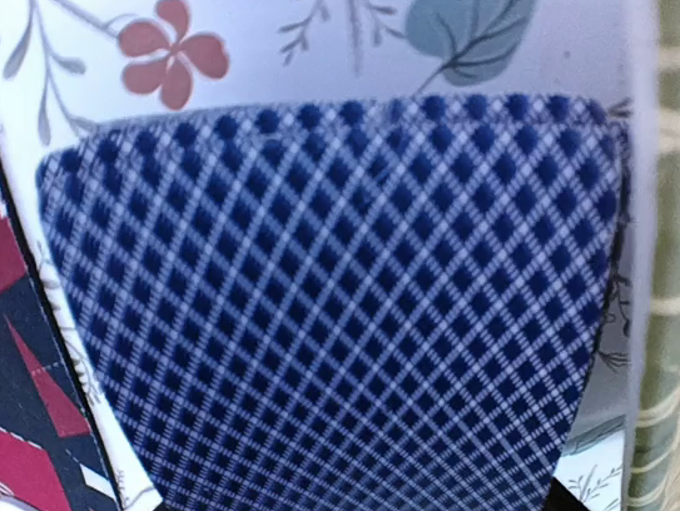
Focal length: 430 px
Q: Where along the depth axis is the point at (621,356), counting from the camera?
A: about 78 millimeters
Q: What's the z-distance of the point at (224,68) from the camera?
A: about 59 millimeters
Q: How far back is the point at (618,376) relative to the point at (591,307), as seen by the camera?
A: about 37 millimeters
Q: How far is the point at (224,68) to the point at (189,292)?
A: about 36 millimeters
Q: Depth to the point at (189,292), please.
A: about 43 millimeters
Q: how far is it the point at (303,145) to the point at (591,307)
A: about 37 millimeters
